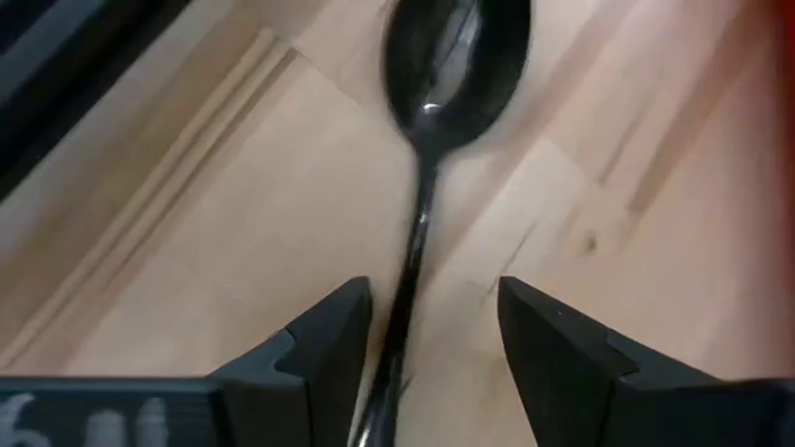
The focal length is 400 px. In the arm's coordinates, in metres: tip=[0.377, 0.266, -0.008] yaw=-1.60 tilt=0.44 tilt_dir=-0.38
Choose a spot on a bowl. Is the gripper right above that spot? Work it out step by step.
Bowl: at (458, 56)
Where the gripper would land: (437, 296)
Offset right in the picture ≈ 0.003 m
Offset up in the picture ≈ 0.062 m
Picture right, in the arm's axes = (cos(yaw), sin(yaw)) = (cos(-1.60), sin(-1.60)) = (-0.029, -1.000)
Picture up, in the arm's axes = (-sin(yaw), cos(yaw)) = (1.000, -0.029)
Move = offset right × picture right + offset up × picture up = 0.003 × (-0.029, -1.000) + 0.062 × (1.000, -0.029) = (0.062, -0.005) m
Goal = tip + move = (0.377, 0.266) + (0.062, -0.005) = (0.439, 0.261) m
Distance to move = √(0.062² + (-0.005)²) = 0.062 m
Lined up (within 0.02 m)? 0.062 ≥ 0.02, so no
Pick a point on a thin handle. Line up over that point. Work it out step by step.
Thin handle: at (413, 268)
Where the gripper would land: (437, 296)
Offset right in the picture ≈ -0.008 m
Offset up in the picture ≈ 0.008 m
Picture right, in the arm's axes = (cos(yaw), sin(yaw)) = (cos(-1.60), sin(-1.60)) = (-0.029, -1.000)
Picture up, in the arm's axes = (-sin(yaw), cos(yaw)) = (1.000, -0.029)
Move = offset right × picture right + offset up × picture up = -0.008 × (-0.029, -1.000) + 0.008 × (1.000, -0.029) = (0.008, 0.008) m
Goal = tip + move = (0.377, 0.266) + (0.008, 0.008) = (0.385, 0.274) m
Distance to move = √(0.008² + 0.008²) = 0.011 m
Lined up before the move (within 0.02 m)? 0.011 < 0.02, so yes
